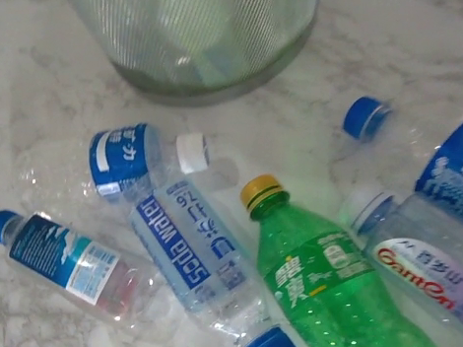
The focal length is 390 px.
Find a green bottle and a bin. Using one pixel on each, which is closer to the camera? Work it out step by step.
Green bottle: at (327, 287), depth ≈ 21.6 cm
Bin: at (161, 40), depth ≈ 29.9 cm
Depths: 21.6 < 29.9
Closer: green bottle
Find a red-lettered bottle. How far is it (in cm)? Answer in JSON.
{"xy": [426, 271], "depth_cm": 21.3}
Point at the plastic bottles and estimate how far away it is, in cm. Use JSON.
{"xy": [189, 250], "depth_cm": 25.4}
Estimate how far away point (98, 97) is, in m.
0.413
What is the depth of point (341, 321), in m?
0.212
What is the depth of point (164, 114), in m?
0.376
